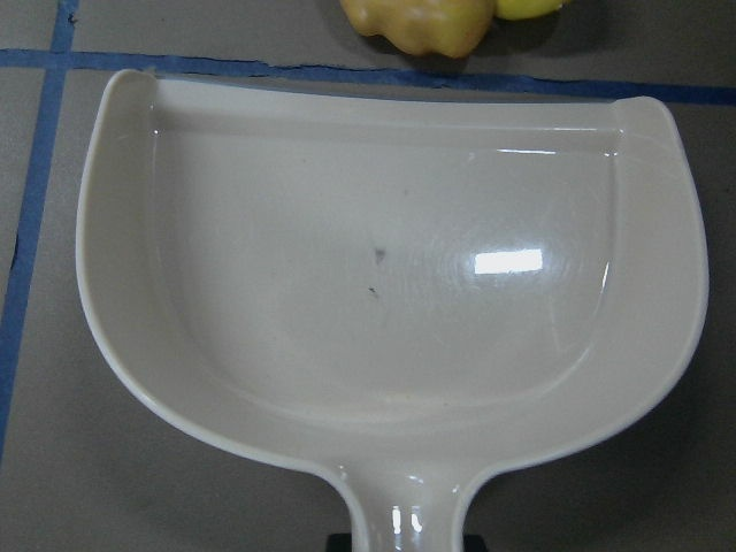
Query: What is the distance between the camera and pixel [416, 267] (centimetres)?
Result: Approx. 23.1 centimetres.
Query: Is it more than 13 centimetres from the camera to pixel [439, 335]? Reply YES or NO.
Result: YES.
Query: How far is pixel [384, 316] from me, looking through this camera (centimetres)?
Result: Approx. 22.6 centimetres.
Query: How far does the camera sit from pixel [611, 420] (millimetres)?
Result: Approx. 185 millimetres.
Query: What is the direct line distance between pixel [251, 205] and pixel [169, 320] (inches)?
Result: Approx. 2.4 inches.
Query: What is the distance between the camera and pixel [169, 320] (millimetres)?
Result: Approx. 221 millimetres.
